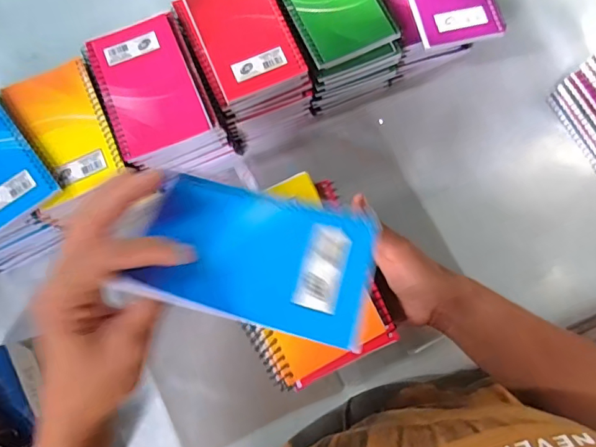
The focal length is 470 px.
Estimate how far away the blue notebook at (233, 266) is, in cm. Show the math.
Endpoints: (147, 226), (369, 285)
Actual size: about 12.9 cm
Apparent size = sqrt((369 - 147)^2 + (285 - 226)^2) = 230 px
Distance from the camera = focal length * actual size / apparent size = 470 * 12.9 / 230 = 26.4 cm
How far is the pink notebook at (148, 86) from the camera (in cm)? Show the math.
Endpoints: (124, 27), (171, 146)
Actual size: about 11.8 cm
Apparent size = sqrt((171 - 124)^2 + (146 - 27)^2) = 128 px
Distance from the camera = focal length * actual size / apparent size = 470 * 11.8 / 128 = 43.3 cm
